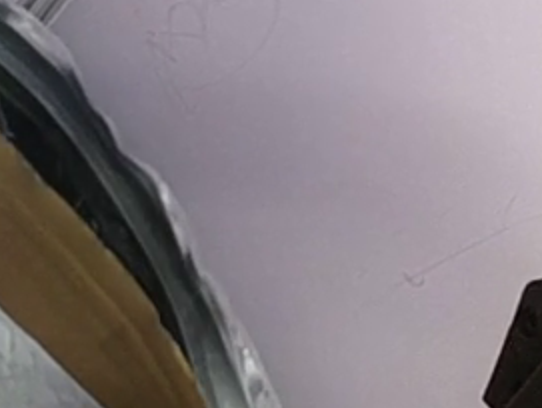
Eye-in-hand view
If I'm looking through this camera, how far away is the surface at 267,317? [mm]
623 millimetres
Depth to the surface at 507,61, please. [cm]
51.4 centimetres
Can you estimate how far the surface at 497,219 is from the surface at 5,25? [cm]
50.4 centimetres
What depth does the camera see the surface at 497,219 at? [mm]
533 millimetres
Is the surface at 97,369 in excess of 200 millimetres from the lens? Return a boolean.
False
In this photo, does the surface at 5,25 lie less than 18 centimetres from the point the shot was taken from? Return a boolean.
True
